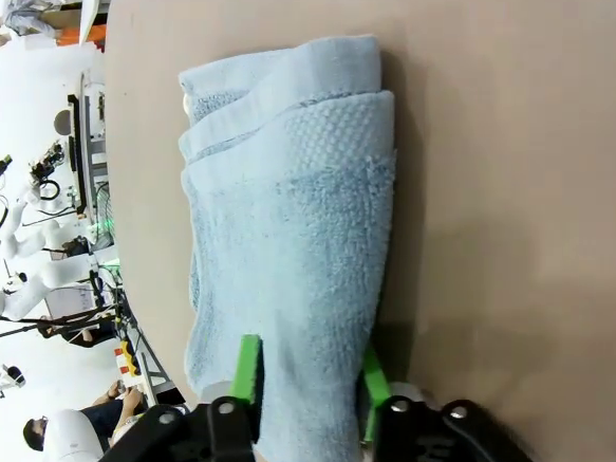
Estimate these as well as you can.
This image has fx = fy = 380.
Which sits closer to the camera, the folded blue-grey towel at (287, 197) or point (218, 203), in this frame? the folded blue-grey towel at (287, 197)
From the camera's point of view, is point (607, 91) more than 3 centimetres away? yep
